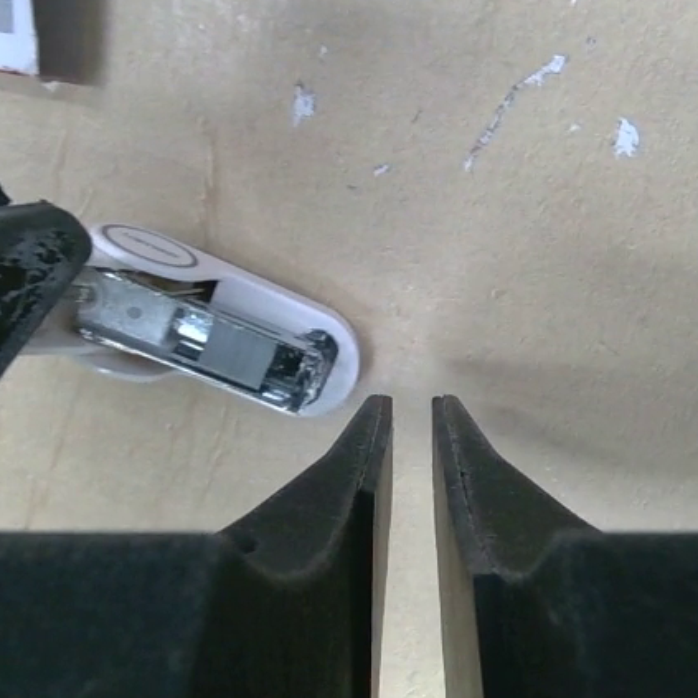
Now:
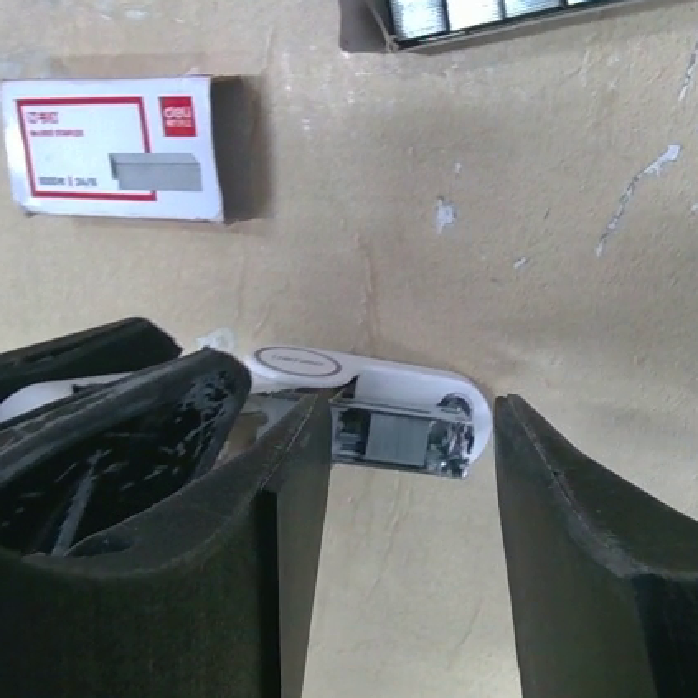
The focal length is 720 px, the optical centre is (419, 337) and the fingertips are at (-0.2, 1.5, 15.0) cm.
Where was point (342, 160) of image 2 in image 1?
[191, 26]
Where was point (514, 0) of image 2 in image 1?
out of view
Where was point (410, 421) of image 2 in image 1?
[256, 338]
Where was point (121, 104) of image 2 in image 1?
out of view
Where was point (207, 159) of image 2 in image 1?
out of view
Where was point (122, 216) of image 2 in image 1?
out of view
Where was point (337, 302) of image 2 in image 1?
[171, 195]
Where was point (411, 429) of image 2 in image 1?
[254, 347]
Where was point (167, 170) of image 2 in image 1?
out of view
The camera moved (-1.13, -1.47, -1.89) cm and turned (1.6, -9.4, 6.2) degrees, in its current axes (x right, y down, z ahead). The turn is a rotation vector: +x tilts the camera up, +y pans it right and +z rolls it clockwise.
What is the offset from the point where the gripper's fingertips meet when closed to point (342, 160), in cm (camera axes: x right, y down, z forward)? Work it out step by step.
Match in image 1: (191, 26)
Lens distortion: small
Without the rotation = (191, 26) rotated by (-1.6, 9.4, -6.2) degrees = (288, 80)
Shift in y = 80 − 160 = -80 px
Pixels from centre = 80 − 337 = -257 px
Depth = (focal length × move down − pixels from centre × move ahead) / shift = (720 × (-1.47) − (-257) × (-1.89)) / (-80) = (-1058.4 − 485.73) / (-80) = -1544.13 / (-80) = 19.3 cm
Right of the camera = (x − centre x) × depth / focal length = (342 − 419) × 19.3 / 720 = -2.1 cm
Down from the camera = (y − centre y) × depth / focal length = (160 − 337) × 19.3 / 720 = -4.7 cm
Offset = (right, down, depth) − fingertips = (-2.1, -4.7, 19.3) − (-0.2, 1.5, 15.0) = (-1.9, -6.2, 4.3) cm
Is that point where the fingertips would close? no
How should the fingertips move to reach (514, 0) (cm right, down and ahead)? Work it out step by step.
Match in image 1: out of view, so can't triangulate
Depth by eye ≈ 15.7 cm
Right of the camera = (x − centre x) × depth / focal length = (514 − 419) × 15.7 / 720 = 2.1 cm
Down from the camera = (y − centre y) × depth / focal length = (0 − 337) × 15.7 / 720 = -7.3 cm
Offset = (right, down, depth) − fingertips = (2.1, -7.3, 15.7) − (-0.2, 1.5, 15.0) = (2.3, -8.8, 0.7) cm
Is that point where the fingertips would close? no
